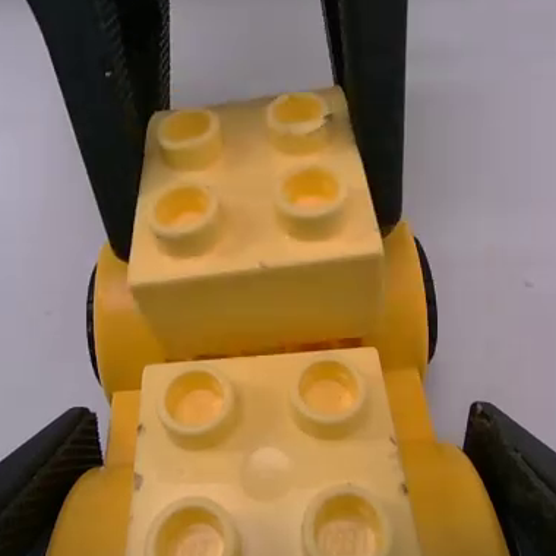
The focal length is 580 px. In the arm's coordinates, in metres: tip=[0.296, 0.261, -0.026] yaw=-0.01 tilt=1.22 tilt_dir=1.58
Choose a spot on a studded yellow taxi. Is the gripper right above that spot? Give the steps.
Studded yellow taxi: at (262, 310)
Spot straight below the gripper: (279, 438)
Error right in the picture ≈ -0.001 m
Error up in the picture ≈ 0.005 m
Picture right, in the arm's axes = (cos(yaw), sin(yaw)) = (cos(-0.01), sin(-0.01)) = (1.000, -0.010)
Picture up, in the arm's axes = (-sin(yaw), cos(yaw)) = (0.010, 1.000)
Move = error right · picture right + error up · picture up = -0.001 · (1.000, -0.010) + 0.005 · (0.010, 1.000) = (-0.001, 0.005) m
Target = tip + move = (0.296, 0.261) + (-0.001, 0.005) = (0.295, 0.266) m
Length of the move = √((-0.001)² + 0.005²) = 0.005 m
Lined up (within 0.02 m)? 0.005 < 0.02, so yes
